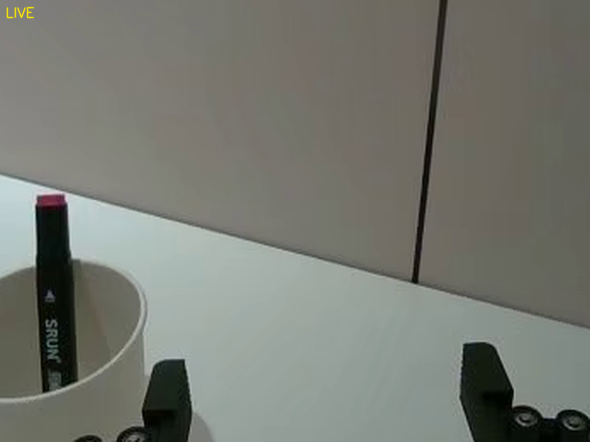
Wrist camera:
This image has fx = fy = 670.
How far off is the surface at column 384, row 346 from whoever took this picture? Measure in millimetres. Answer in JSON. {"value_mm": 434}
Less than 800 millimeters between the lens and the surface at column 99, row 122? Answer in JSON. {"value": true}
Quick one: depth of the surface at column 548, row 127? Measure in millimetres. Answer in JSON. {"value_mm": 369}
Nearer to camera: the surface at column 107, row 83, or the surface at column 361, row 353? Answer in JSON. {"value": "surface at column 361, row 353"}
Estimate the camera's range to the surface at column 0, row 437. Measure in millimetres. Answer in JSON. {"value_mm": 290}
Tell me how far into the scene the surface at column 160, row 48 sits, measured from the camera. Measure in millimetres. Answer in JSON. {"value_mm": 458}
